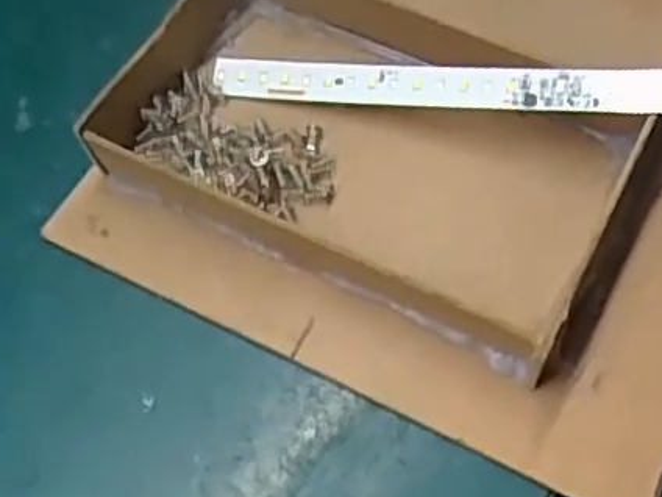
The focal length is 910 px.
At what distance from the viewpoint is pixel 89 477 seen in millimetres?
339

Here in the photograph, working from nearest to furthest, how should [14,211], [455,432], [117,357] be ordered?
[455,432], [117,357], [14,211]

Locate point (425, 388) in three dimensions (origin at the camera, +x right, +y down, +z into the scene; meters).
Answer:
(0.035, 0.051, 0.336)

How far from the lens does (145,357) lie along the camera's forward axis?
358mm

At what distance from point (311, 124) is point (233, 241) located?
0.200 ft

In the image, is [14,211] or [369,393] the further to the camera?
[14,211]

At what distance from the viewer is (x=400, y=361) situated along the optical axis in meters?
0.343

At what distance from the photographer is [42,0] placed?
441 mm

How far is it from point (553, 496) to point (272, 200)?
6.22 inches

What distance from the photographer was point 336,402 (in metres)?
0.339

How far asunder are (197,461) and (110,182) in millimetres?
127

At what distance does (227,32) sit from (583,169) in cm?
17.7

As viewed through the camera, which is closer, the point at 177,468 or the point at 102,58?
the point at 177,468

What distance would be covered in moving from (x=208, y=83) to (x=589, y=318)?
0.640ft

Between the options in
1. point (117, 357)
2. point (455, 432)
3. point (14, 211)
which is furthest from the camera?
point (14, 211)

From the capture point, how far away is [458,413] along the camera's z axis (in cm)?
33.0

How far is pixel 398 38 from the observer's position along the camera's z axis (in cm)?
39.5

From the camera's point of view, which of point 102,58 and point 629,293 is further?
point 102,58

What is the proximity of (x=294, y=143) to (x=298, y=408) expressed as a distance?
11.5 centimetres

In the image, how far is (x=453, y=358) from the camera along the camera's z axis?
339 mm

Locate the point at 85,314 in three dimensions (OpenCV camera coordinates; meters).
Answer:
(-0.095, 0.026, 0.372)

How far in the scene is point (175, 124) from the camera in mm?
402

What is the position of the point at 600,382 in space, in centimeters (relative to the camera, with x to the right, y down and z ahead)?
(9.8, 4.9, 32.6)
